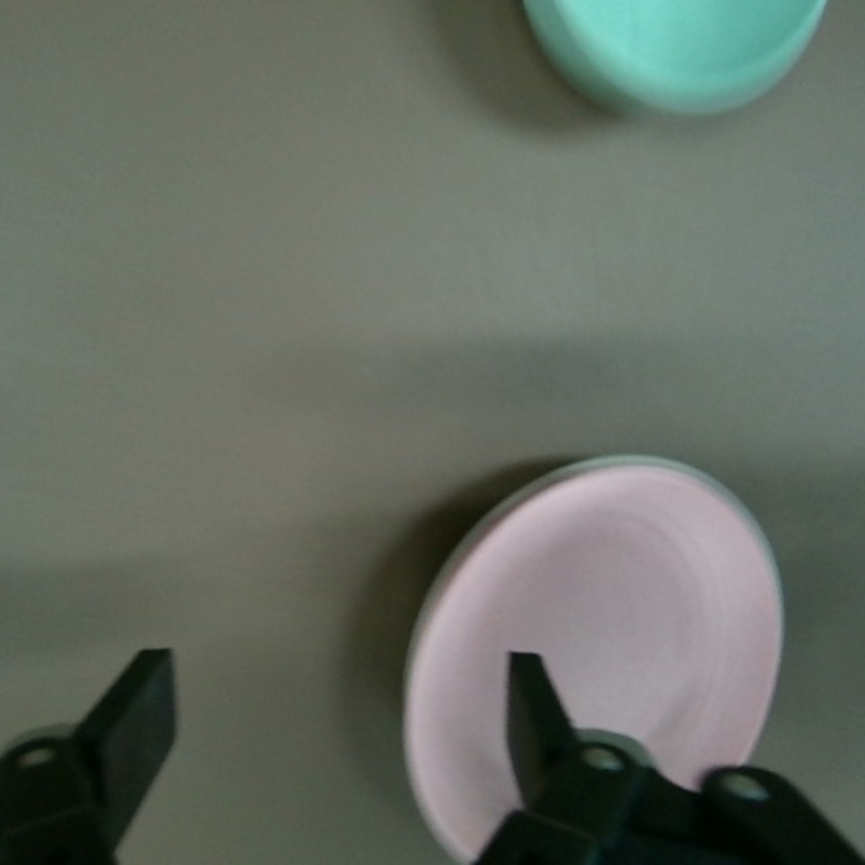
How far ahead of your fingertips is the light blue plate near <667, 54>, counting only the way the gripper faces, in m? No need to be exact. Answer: Something like 0.14 metres.
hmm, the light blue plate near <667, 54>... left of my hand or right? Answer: Right, that's it.
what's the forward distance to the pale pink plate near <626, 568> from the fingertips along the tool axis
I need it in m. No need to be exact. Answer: I'd say 0.16 metres.
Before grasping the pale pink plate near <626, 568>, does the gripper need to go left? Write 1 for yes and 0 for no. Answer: 0
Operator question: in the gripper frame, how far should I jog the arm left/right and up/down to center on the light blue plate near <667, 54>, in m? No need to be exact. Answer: Move the gripper 0.13 metres to the right and 0.21 metres up.
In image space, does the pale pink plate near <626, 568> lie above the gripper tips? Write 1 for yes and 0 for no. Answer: 1.
